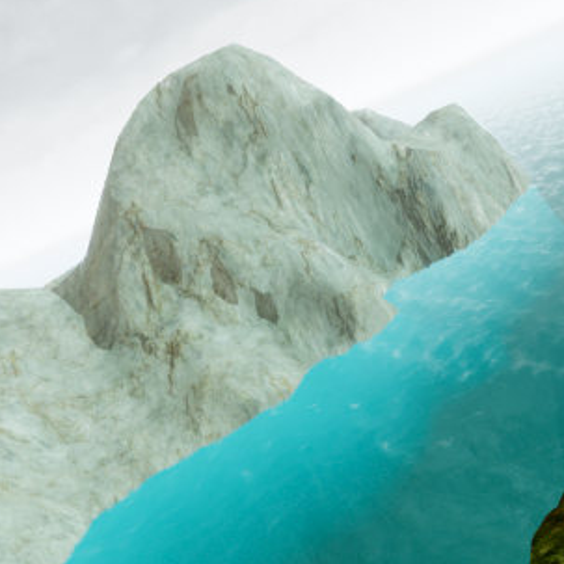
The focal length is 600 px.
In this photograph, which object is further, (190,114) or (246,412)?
(190,114)

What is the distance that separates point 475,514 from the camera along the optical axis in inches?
834

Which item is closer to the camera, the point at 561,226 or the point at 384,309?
the point at 384,309

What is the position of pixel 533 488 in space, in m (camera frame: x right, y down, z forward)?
(10.45, 8.59, 23.47)

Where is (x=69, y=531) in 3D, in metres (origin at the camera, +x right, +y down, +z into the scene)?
(-6.88, 8.09, 18.46)

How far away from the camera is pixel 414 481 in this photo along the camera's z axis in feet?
72.1

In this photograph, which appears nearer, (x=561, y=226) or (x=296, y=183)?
(x=296, y=183)

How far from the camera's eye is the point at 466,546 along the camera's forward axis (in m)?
18.9

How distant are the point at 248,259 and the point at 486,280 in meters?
13.0

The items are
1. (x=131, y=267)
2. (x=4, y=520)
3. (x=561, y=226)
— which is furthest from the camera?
(x=561, y=226)

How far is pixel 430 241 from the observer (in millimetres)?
31460

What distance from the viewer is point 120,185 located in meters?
28.8

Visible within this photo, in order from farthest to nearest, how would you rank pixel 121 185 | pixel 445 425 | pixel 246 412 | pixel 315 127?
pixel 315 127 → pixel 121 185 → pixel 445 425 → pixel 246 412

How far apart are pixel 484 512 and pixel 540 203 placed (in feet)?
75.1

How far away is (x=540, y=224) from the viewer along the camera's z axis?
36.4 meters

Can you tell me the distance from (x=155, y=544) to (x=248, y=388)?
258 inches

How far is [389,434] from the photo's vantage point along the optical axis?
2265cm

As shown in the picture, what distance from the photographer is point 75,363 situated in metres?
25.5

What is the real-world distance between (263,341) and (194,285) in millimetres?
4137

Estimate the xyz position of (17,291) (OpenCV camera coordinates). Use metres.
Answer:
(-12.63, 0.60, 29.13)

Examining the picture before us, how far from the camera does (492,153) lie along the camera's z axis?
1460 inches

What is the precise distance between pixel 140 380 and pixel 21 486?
6155 mm

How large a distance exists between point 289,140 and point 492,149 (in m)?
14.0
